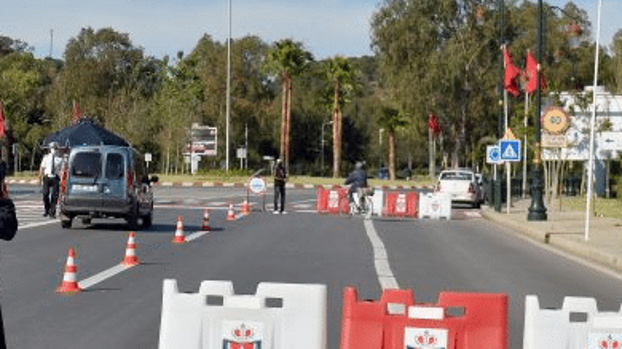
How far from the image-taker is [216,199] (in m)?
59.4

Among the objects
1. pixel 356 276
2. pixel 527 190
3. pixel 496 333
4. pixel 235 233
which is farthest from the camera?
pixel 527 190

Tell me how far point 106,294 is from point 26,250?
7.74 metres

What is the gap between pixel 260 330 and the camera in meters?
8.50

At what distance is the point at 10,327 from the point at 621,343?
675cm

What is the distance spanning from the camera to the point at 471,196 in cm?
5705

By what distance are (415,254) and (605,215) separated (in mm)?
21263

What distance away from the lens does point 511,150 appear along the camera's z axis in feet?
148

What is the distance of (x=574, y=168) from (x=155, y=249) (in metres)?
50.0

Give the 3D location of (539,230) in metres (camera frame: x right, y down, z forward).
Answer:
(5.64, 1.38, 34.77)

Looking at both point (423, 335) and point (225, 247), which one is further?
point (225, 247)

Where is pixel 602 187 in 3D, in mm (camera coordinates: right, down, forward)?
(14887, 656, 72253)

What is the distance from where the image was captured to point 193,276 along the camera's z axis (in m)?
19.4

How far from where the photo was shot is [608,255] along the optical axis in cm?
2484

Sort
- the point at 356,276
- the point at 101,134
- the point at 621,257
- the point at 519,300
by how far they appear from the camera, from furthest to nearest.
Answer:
the point at 101,134 > the point at 621,257 > the point at 356,276 > the point at 519,300

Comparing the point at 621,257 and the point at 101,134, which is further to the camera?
the point at 101,134

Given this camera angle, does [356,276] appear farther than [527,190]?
No

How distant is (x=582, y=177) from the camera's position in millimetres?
68051

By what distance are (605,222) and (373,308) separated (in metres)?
32.5

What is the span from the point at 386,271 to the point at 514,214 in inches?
1044

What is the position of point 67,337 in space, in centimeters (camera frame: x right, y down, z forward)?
(-216, 145, 1249)

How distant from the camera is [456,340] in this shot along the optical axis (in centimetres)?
835

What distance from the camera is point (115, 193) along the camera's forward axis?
31.2m
